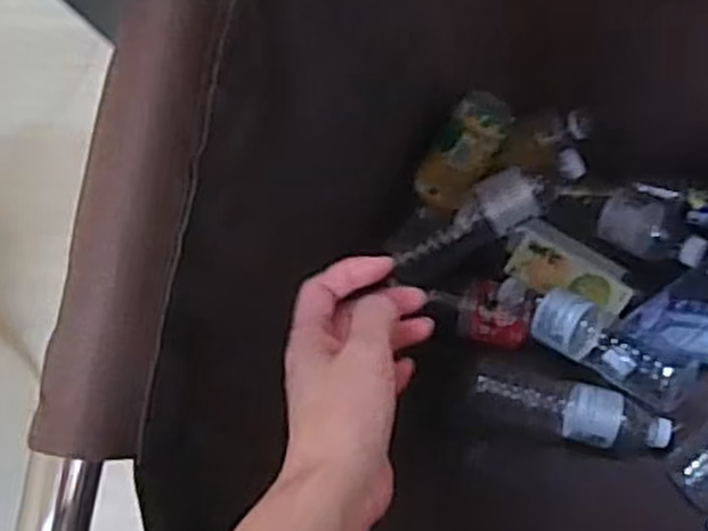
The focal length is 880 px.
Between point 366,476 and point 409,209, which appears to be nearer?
point 366,476

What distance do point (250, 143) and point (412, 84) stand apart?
0.360 meters

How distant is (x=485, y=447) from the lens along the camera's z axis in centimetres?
100.0

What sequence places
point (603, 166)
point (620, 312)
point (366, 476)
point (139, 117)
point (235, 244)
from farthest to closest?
1. point (603, 166)
2. point (620, 312)
3. point (235, 244)
4. point (139, 117)
5. point (366, 476)

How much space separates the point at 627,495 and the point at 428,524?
8.74 inches

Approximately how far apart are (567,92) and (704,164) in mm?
180

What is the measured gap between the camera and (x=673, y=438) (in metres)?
0.913

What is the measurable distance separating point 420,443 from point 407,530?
99mm

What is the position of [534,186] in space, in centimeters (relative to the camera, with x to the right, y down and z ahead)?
(18.2, -8.0, 87.7)

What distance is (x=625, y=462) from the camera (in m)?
0.933

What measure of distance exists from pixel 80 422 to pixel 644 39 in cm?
79.6

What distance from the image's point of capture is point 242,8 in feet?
1.510

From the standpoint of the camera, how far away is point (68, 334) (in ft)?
1.312

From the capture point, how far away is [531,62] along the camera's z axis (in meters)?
1.002

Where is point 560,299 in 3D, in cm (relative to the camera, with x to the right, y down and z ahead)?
(20.8, 3.4, 86.9)

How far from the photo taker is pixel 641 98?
3.279ft

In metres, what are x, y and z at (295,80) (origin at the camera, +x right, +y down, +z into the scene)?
(-0.038, -0.121, 0.586)

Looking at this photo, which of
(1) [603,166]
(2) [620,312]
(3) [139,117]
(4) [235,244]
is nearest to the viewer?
(3) [139,117]

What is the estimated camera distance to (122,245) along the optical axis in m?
0.413

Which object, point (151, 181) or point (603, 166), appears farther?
point (603, 166)

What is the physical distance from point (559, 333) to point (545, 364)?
0.077 m

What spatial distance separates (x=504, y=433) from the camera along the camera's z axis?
1006mm
